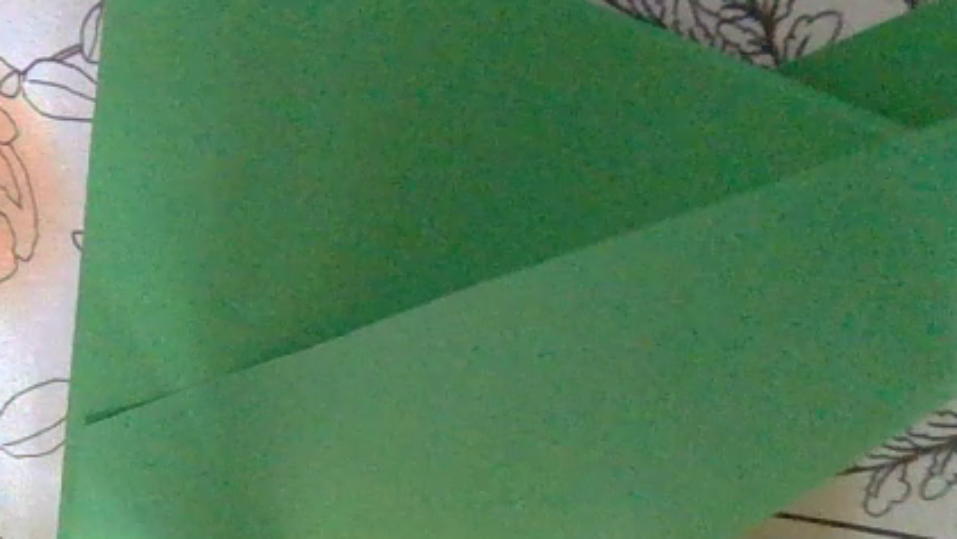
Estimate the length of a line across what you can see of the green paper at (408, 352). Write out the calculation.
Real span ~ 8.0 cm
Opposite edges: (81, 314), (923, 413)
Span in pixels = sqrt((923 - 81)**2 + (413 - 314)**2) = 848 px
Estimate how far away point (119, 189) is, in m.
0.088
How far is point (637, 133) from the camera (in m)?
0.066
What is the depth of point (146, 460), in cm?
9.6
